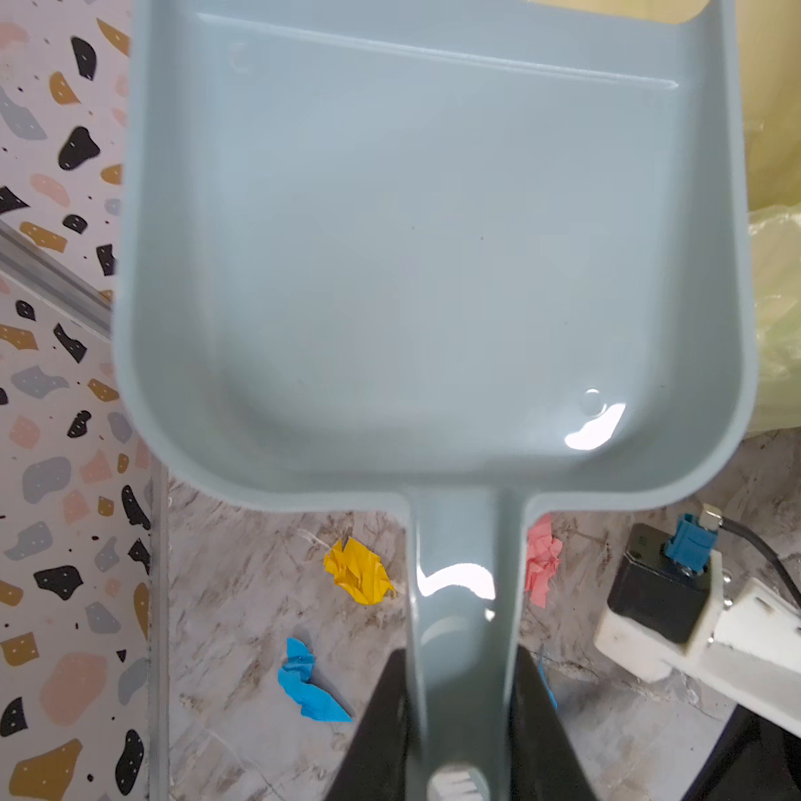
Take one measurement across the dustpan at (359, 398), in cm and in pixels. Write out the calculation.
Real size ≈ 11.3 cm
Endpoints: (124, 398), (752, 398)
Apparent size = 752 - 124 = 628 px
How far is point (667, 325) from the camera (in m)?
0.108
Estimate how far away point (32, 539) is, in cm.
43.0
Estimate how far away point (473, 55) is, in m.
0.106
